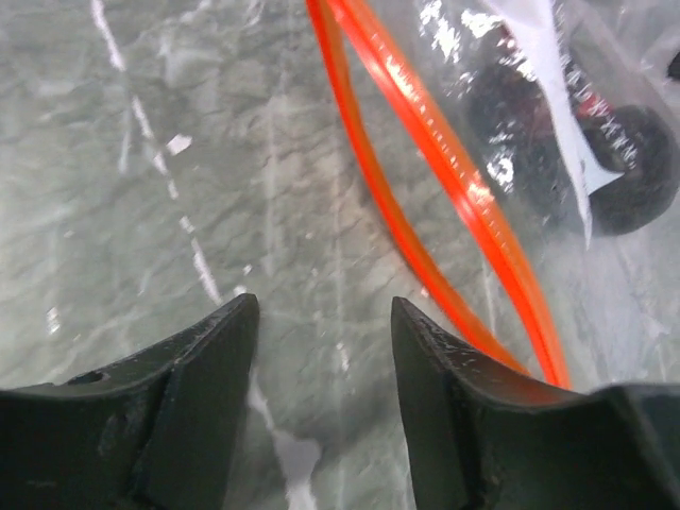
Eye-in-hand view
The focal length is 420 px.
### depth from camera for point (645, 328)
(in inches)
9.6

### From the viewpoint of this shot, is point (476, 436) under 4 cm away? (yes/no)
no

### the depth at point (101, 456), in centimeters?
6.4

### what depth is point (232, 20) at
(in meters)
0.175

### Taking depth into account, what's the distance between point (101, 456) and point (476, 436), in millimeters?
59

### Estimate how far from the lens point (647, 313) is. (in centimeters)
24.7

